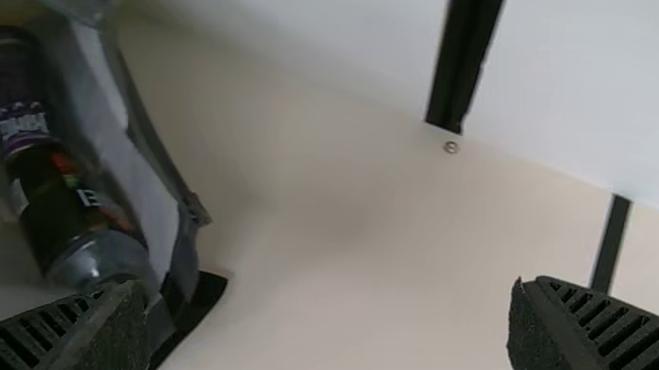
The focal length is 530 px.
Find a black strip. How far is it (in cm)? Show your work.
Pixel: (460, 69)
Opposite edges: (446, 22), (491, 36)
Size in the image = sqrt((491 - 446)^2 + (36 - 22)^2) = 47 px
Physical size ≈ 3.7 cm
Depth = focal length * physical size / size in the image = 530 * 3.7 / 47 = 41.7 cm
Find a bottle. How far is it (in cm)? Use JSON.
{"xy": [85, 241], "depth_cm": 38.8}
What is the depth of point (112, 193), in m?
0.423
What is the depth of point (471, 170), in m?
0.501
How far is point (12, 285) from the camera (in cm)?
40.4
